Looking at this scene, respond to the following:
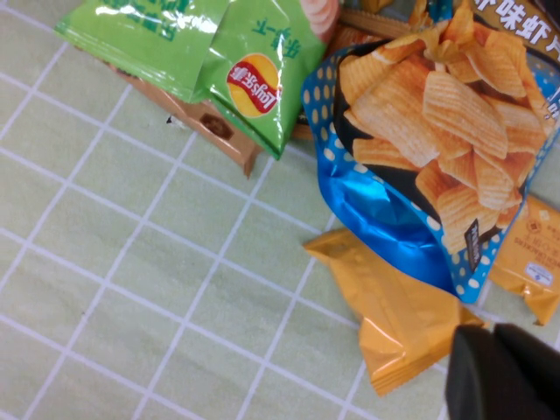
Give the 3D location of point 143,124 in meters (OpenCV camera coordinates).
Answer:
(-0.081, -0.059, 0.320)

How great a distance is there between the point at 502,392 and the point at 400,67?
0.676ft

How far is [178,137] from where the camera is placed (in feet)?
1.050

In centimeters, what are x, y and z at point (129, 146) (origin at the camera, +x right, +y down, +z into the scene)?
(-8.9, -4.5, 31.5)

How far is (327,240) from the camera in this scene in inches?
12.02

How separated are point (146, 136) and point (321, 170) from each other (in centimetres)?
11.6

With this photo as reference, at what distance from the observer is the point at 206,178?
1.035 ft

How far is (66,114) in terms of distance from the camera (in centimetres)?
31.6

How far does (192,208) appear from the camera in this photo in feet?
1.016

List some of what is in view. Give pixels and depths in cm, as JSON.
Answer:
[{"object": "small orange packet", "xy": [394, 325], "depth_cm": 27.6}]

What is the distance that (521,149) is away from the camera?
11.12 inches

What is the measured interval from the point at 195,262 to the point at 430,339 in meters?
0.134

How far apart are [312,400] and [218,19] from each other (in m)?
0.205

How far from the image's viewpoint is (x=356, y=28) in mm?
318

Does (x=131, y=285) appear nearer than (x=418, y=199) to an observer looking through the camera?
No

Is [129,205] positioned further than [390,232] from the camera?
Yes

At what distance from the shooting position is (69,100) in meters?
0.318
